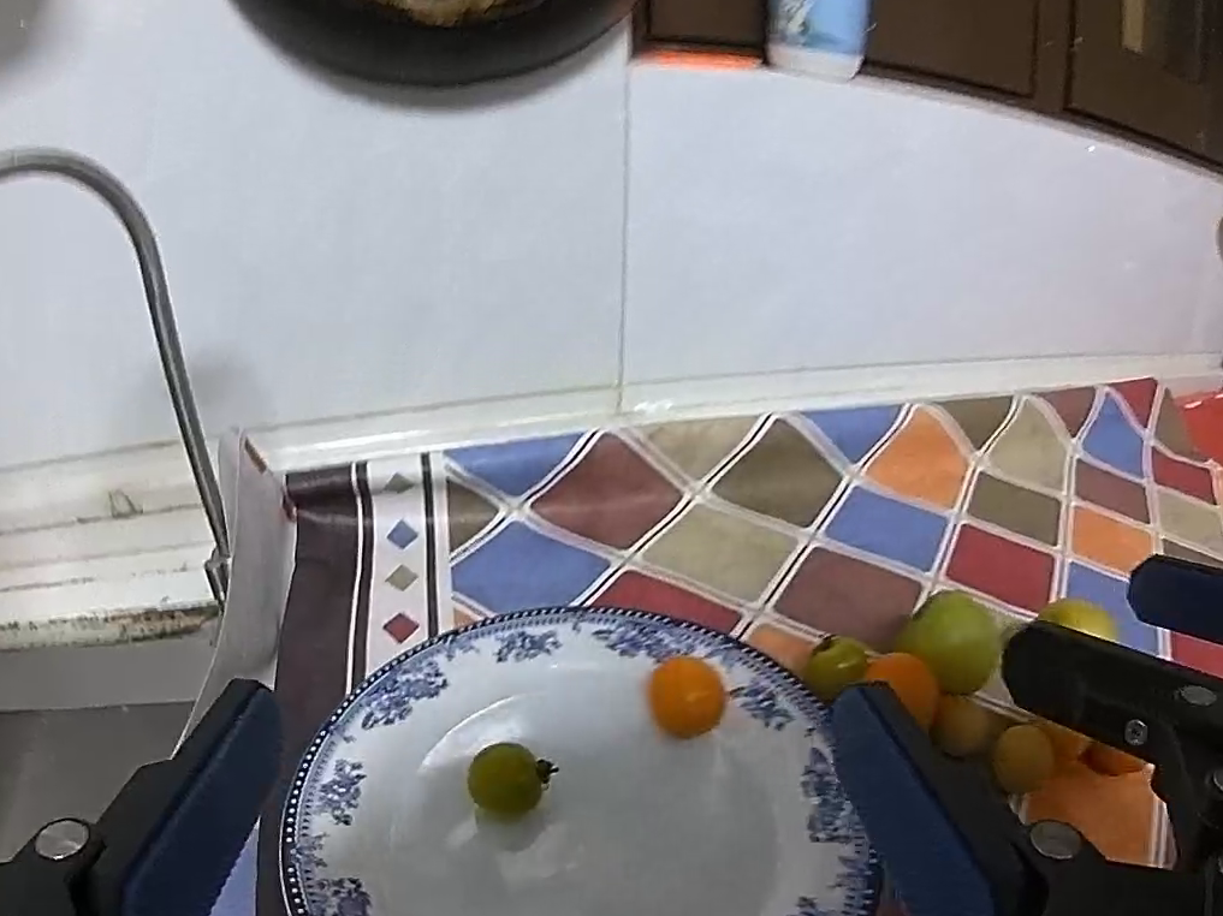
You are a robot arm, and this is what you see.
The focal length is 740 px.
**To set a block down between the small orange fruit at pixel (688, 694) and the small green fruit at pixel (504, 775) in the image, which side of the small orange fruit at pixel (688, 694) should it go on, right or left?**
left

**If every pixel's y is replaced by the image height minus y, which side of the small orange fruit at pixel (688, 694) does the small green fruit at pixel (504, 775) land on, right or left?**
left

